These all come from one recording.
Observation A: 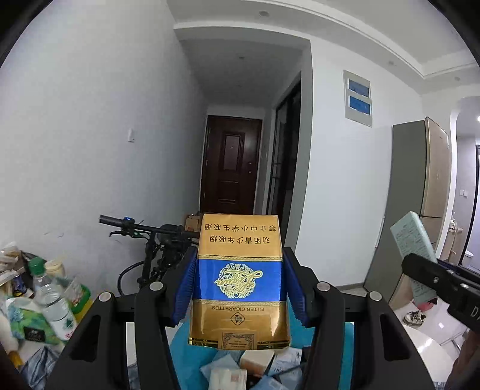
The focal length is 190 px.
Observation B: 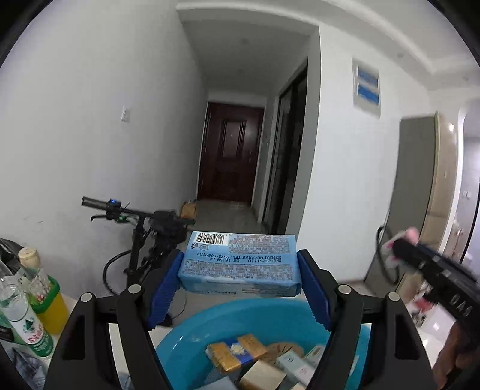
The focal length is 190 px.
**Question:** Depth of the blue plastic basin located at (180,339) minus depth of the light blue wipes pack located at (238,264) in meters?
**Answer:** 0.08 meters

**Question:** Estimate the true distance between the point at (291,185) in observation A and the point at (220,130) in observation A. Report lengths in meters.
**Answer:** 2.43 meters

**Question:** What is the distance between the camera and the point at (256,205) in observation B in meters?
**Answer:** 3.57 meters

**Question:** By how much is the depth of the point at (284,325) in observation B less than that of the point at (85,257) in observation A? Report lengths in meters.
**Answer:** 0.37 meters

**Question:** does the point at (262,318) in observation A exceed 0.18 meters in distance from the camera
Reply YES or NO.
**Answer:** NO

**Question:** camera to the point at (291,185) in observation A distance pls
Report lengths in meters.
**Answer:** 2.08 meters

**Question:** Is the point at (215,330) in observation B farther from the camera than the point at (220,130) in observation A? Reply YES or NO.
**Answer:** NO

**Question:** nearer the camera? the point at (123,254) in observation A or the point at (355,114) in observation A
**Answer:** The point at (123,254) in observation A

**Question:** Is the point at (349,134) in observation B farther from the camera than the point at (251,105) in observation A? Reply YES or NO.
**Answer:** NO

